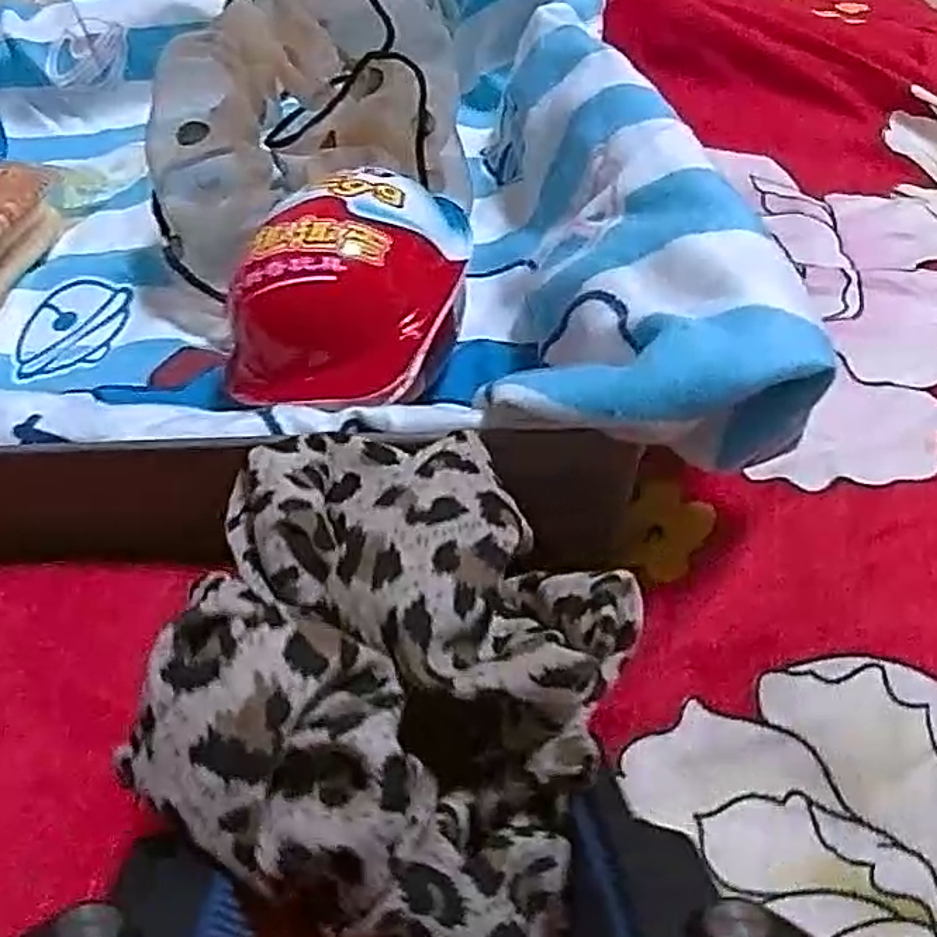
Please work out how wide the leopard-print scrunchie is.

53 millimeters.

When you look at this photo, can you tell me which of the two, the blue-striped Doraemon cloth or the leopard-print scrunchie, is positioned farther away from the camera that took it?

The blue-striped Doraemon cloth.

